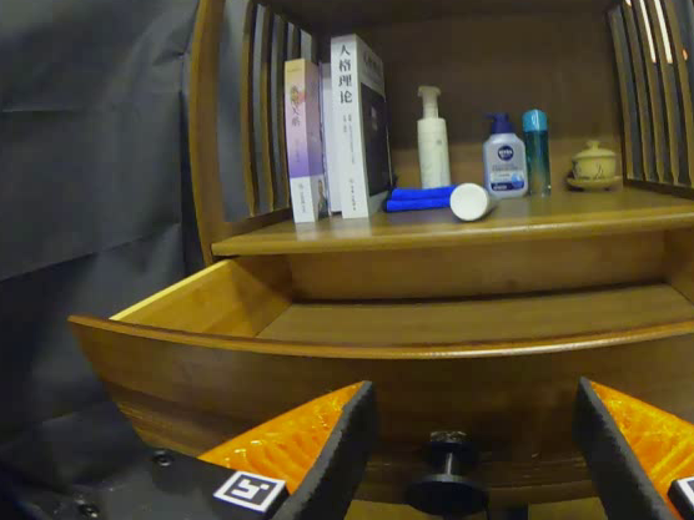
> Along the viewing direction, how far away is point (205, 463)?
~9.0cm
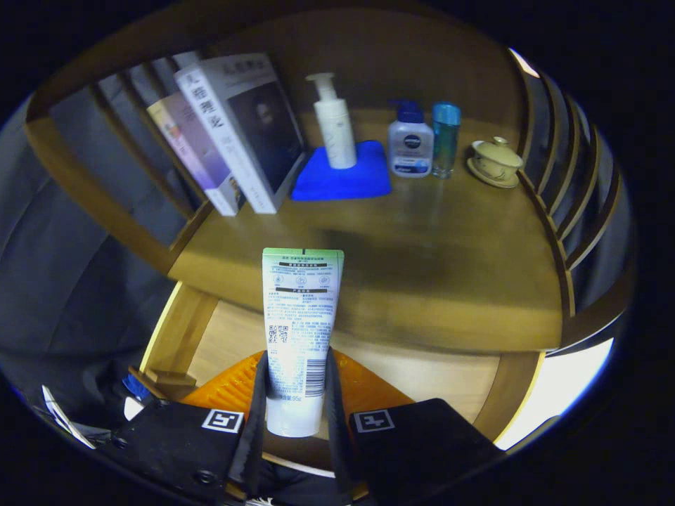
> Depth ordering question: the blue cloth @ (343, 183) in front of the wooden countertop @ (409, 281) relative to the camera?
No
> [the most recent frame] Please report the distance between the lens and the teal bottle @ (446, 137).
~23.6cm
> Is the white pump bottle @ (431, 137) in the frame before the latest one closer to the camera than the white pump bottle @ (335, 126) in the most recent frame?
No
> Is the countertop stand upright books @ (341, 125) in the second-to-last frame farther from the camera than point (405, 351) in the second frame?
Yes
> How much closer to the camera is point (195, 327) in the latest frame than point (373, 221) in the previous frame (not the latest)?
14.1cm
